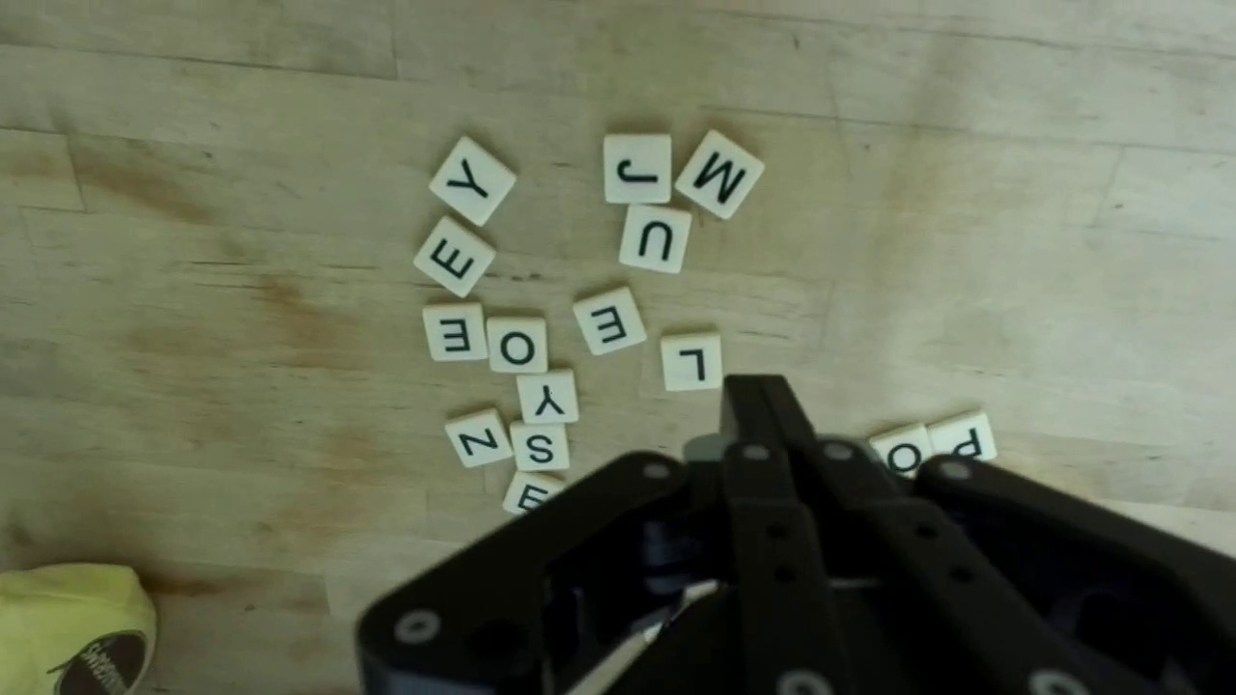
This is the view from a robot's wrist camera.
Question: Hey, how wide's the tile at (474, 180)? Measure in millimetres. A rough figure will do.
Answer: 19 millimetres

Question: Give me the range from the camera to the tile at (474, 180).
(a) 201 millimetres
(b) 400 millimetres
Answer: (a)

